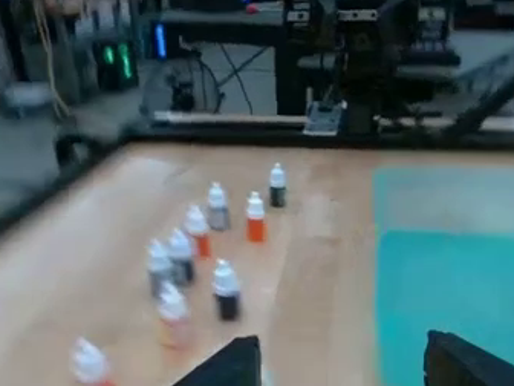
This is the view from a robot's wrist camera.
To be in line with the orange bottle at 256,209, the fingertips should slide 0.049 meters left.
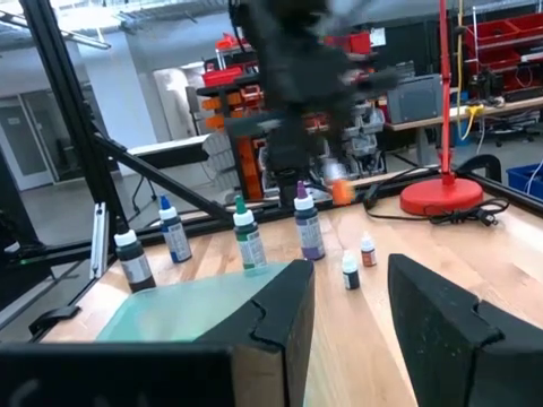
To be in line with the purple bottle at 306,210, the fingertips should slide 0.027 meters left.
